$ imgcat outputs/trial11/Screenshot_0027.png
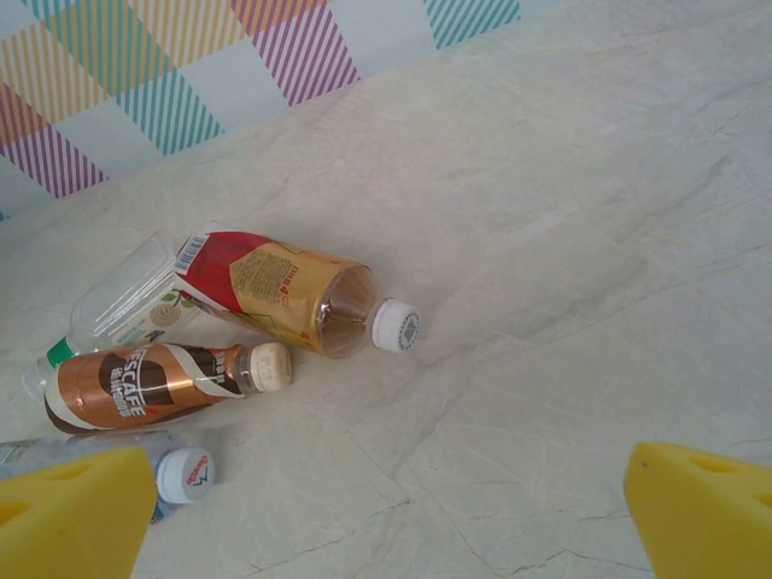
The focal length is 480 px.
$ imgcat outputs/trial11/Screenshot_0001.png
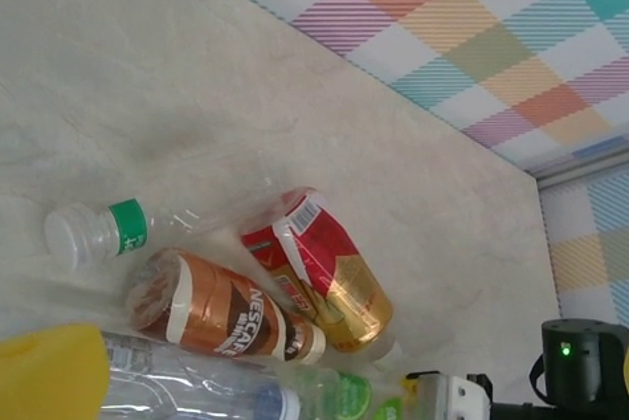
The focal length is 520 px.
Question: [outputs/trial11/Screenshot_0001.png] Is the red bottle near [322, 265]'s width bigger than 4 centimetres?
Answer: Yes

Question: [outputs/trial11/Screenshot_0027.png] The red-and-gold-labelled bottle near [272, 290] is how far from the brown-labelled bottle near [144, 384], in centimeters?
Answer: roughly 10.6 centimetres

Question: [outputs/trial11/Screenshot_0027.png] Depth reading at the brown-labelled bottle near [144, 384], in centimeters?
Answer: 30.6 centimetres or so.

